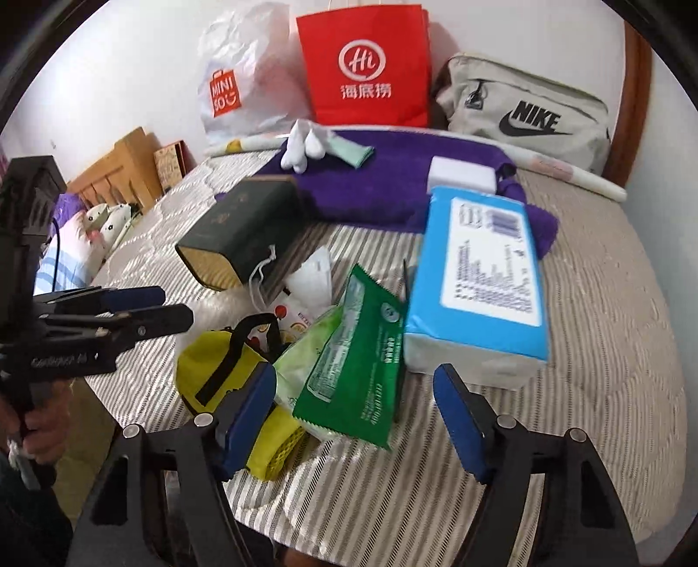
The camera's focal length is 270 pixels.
the spot at column 357, row 387 or the spot at column 148, row 240 in front	the spot at column 357, row 387
the spot at column 307, row 199 or the spot at column 430, row 148 in front	the spot at column 307, row 199
the spot at column 469, row 181 or the spot at column 426, row 484 in front	the spot at column 426, row 484
depth at the spot at column 456, row 104	0.366 m
straight-line distance the spot at column 357, row 387 to the spot at column 148, row 240	0.418 m
